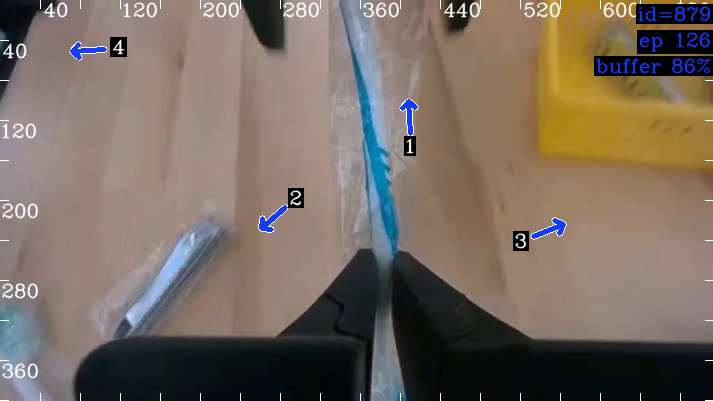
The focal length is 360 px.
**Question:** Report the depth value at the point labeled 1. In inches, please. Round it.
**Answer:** approximately 9 inches

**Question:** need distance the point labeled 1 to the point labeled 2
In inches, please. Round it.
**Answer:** approximately 5 inches

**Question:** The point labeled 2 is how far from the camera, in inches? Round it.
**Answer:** approximately 8 inches

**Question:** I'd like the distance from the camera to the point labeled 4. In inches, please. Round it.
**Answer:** approximately 12 inches

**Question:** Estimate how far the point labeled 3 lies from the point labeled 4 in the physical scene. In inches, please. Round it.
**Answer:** approximately 15 inches

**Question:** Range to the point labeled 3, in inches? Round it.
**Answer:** approximately 7 inches

